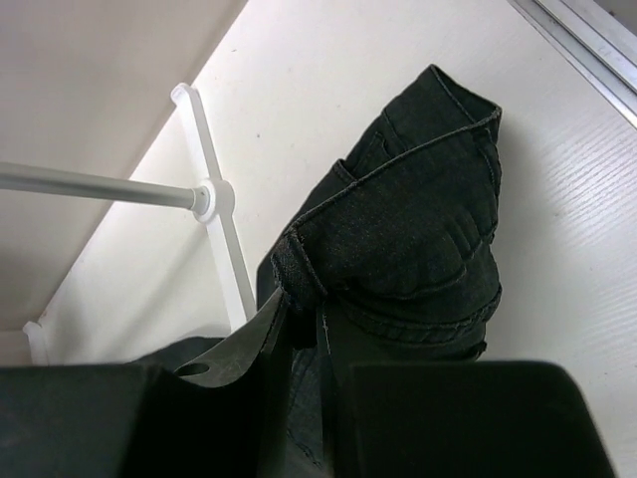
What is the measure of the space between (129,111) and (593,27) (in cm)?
57.3

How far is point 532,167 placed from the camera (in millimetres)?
283

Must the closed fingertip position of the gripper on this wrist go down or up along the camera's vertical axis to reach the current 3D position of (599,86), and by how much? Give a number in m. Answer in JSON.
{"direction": "up", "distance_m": 0.124}

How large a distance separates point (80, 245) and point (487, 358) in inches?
31.29

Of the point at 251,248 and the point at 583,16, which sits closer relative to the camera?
the point at 583,16

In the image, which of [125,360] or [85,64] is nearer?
[85,64]

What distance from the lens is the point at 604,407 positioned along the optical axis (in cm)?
24.9

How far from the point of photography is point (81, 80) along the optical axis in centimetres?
51.8

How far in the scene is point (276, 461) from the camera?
0.070 m

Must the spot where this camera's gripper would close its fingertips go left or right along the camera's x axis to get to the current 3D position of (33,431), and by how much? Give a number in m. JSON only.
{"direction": "left", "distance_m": 0.017}

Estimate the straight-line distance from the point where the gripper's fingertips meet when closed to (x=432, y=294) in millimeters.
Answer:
58

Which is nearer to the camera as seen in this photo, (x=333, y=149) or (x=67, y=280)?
(x=333, y=149)

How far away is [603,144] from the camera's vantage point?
0.846 feet

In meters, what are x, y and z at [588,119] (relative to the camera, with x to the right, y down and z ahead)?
(0.182, -0.083, 0.264)

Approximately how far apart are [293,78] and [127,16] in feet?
0.742

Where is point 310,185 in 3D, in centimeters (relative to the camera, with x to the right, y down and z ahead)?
(-1.1, -5.9, 41.7)

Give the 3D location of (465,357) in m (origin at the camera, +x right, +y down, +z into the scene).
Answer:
(0.073, 0.058, 0.198)

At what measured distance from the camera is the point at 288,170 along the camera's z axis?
1.438 feet

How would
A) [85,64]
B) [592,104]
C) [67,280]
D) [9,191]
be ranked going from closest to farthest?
[592,104]
[85,64]
[9,191]
[67,280]

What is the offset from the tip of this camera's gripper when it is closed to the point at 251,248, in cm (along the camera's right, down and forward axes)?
(-7.7, -1.1, 31.9)

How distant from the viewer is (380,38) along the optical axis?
374 millimetres

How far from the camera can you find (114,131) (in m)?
0.607

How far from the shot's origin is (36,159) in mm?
590

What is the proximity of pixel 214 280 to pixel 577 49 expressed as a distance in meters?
0.438

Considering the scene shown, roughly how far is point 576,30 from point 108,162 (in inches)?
25.77

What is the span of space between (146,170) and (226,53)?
0.240 m

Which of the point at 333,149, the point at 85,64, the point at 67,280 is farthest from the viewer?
the point at 67,280
